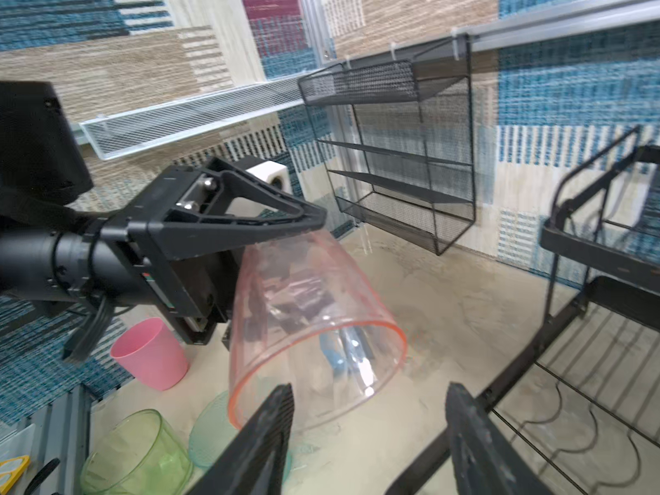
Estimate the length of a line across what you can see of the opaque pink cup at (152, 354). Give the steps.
True size ≈ 12.0 cm
Endpoints: (128, 330), (179, 381)
Apparent size = sqrt((179 - 128)^2 + (381 - 330)^2) = 72 px
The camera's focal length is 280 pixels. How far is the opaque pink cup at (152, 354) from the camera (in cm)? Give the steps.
Depth = focal length * true size / apparent size = 280 * 12.0 / 72 = 46.7 cm
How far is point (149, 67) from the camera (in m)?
0.50
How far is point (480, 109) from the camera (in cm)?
49.5
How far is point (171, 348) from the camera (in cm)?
48.5
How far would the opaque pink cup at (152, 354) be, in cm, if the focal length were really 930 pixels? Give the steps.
Depth = focal length * true size / apparent size = 930 * 12.0 / 72 = 155.0 cm
